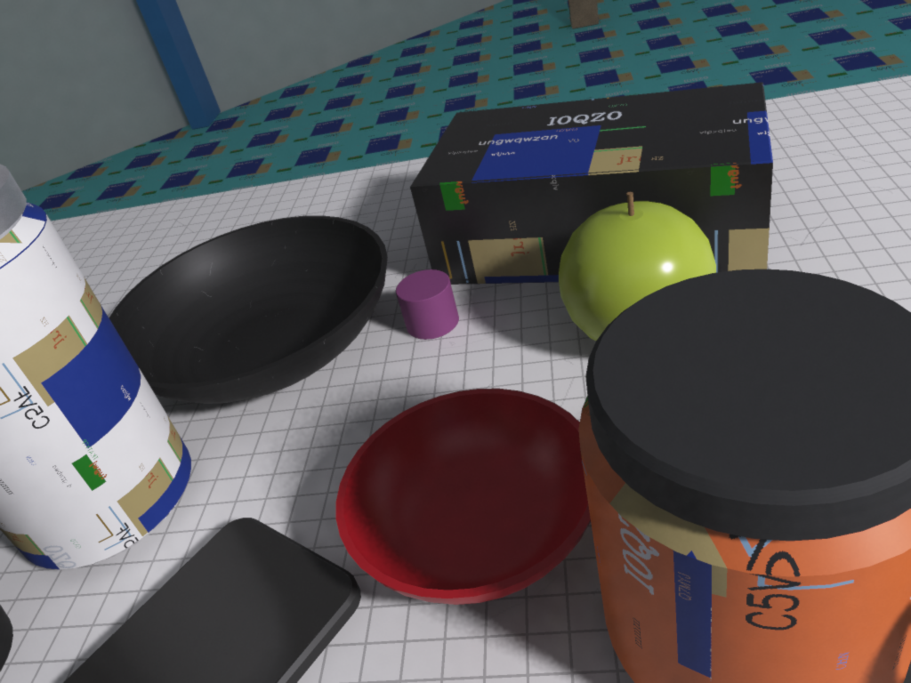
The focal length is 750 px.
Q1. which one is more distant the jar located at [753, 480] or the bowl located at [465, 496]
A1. Looks like the bowl.

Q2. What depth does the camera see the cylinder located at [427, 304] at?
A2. The camera is 37.2 cm from the cylinder located at [427, 304].

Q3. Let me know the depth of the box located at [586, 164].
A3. The depth is 36.5 cm.

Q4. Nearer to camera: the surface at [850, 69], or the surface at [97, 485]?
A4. The surface at [97, 485], by the look of it.

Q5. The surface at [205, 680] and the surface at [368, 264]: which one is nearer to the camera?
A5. The surface at [205, 680] is nearer.

